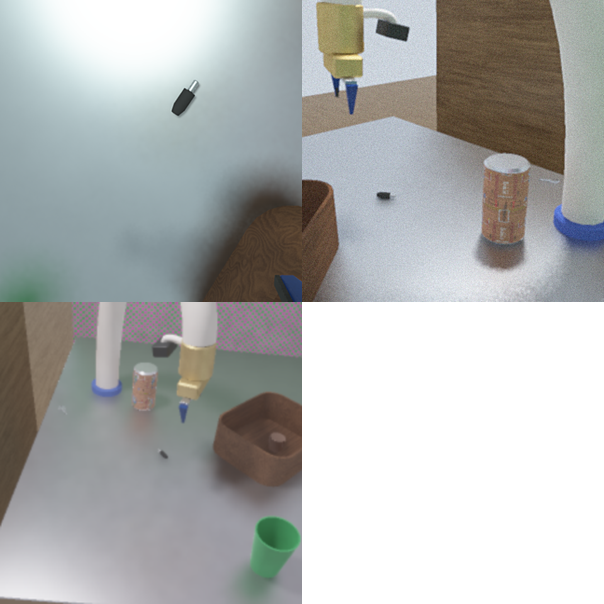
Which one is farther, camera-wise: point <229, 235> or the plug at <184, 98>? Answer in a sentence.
It's point <229, 235>.

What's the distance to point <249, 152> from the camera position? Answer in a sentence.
It's roughly 27.8 centimeters from the lens.

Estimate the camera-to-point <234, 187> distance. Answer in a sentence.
I'd estimate 28.8 centimeters.

